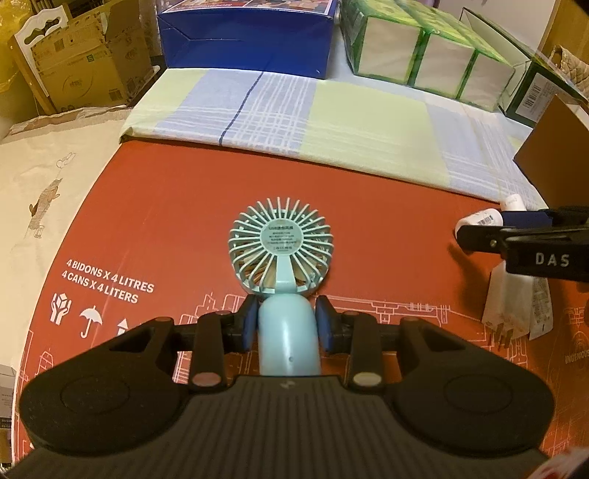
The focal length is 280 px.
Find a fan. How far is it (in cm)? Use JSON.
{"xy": [281, 248], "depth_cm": 14.8}
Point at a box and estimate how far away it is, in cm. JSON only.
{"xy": [264, 35], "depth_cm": 26.5}
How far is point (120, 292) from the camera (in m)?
0.168
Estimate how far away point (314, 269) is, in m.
0.146
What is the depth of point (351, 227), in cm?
20.5
